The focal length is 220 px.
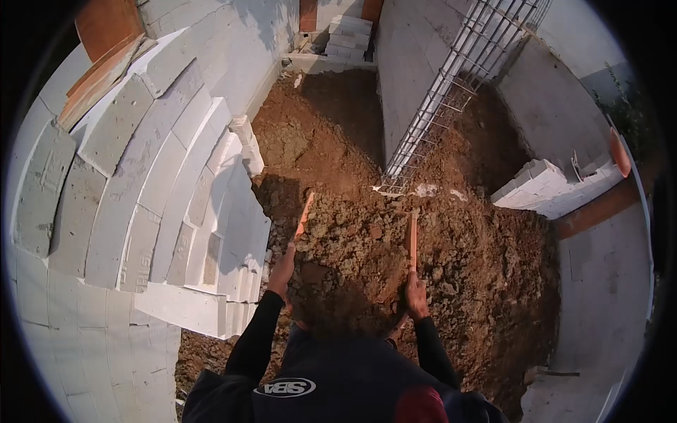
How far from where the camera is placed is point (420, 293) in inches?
20.35

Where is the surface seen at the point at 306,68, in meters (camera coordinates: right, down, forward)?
(-0.352, -1.791, 2.018)

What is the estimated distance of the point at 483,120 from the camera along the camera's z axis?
191.4cm

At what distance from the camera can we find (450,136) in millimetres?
1794

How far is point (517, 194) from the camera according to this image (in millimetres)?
1304

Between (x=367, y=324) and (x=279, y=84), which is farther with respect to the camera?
(x=279, y=84)

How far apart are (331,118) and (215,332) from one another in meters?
1.801

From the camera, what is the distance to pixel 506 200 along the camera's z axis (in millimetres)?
1386

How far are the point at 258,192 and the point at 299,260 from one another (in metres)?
1.130

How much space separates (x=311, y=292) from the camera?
1.818 ft

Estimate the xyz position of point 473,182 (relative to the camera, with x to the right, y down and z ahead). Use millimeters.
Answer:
(1257, -376, 1678)

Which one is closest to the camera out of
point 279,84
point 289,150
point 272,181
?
point 272,181

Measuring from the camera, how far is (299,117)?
1843mm

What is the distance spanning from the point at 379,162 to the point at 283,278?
1.417 m

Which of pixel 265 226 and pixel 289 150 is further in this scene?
pixel 289 150

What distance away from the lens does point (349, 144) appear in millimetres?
1713

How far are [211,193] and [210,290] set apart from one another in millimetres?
353

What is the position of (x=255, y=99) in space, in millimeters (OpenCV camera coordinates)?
(-792, -1225, 1769)

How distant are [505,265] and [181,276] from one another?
2.002 m

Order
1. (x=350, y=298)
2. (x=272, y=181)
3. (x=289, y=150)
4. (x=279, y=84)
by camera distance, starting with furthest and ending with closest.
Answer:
(x=279, y=84), (x=289, y=150), (x=272, y=181), (x=350, y=298)

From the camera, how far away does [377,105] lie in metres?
1.848

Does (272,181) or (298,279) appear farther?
(272,181)

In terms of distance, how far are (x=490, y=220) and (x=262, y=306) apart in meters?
1.824
